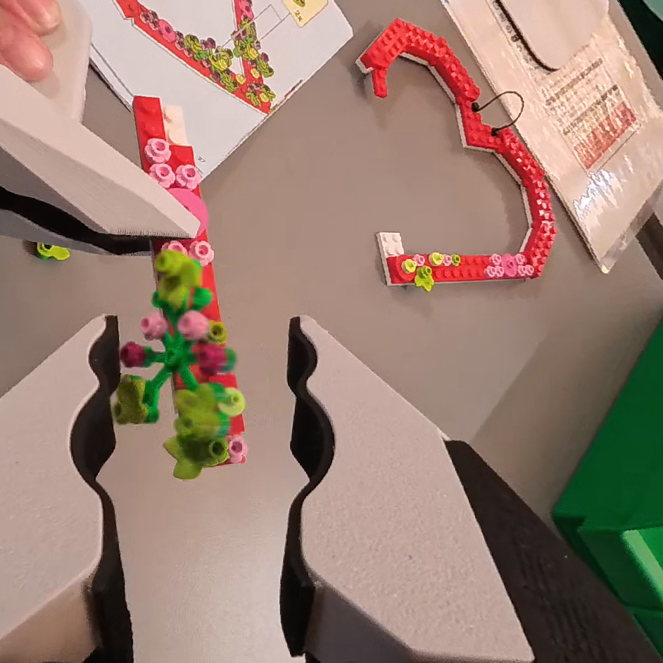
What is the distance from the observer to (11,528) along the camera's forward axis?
0.223ft

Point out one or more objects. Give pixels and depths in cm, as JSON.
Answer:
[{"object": "laminated sheet", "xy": [590, 107], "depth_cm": 55.3}]

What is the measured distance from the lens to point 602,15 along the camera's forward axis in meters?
0.596

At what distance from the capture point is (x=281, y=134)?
33.0 centimetres

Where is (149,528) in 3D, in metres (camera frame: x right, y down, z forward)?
(-0.081, 0.086, 0.229)

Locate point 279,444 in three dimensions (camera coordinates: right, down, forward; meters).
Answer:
(-0.029, 0.058, 0.282)

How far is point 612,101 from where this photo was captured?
0.579 m

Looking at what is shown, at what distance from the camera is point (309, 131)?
34.4 centimetres

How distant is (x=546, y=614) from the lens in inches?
2.82

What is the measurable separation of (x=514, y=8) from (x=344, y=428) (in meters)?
0.504

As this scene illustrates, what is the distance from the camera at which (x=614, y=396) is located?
48.2 cm

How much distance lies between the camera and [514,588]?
7.4 centimetres
